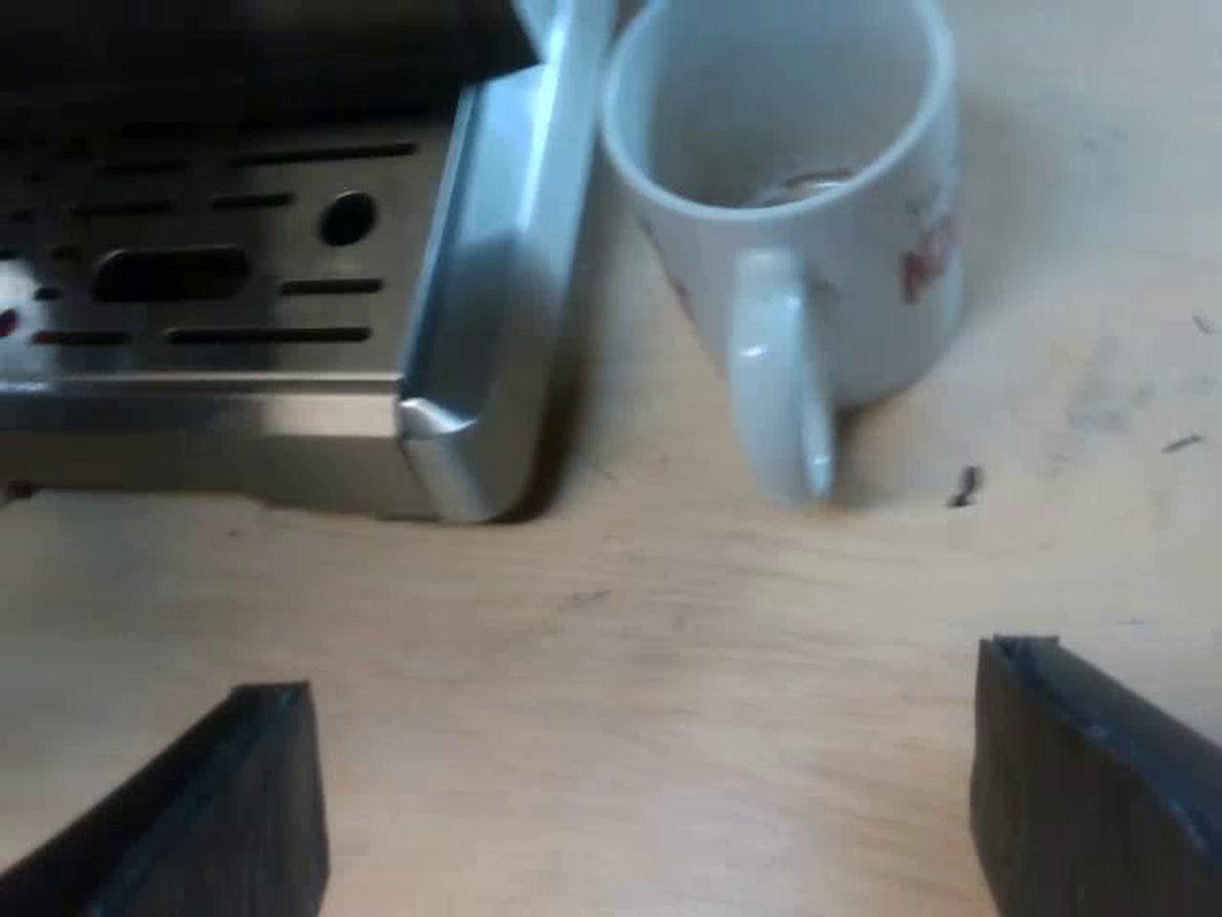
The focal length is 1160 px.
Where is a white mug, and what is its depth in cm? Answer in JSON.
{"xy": [783, 132], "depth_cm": 33.0}
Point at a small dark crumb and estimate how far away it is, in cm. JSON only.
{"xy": [974, 476], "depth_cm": 31.7}
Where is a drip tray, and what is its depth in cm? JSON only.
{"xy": [302, 314], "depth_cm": 32.9}
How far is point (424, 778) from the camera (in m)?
0.322
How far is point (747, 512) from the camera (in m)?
0.330
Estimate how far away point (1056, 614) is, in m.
0.296
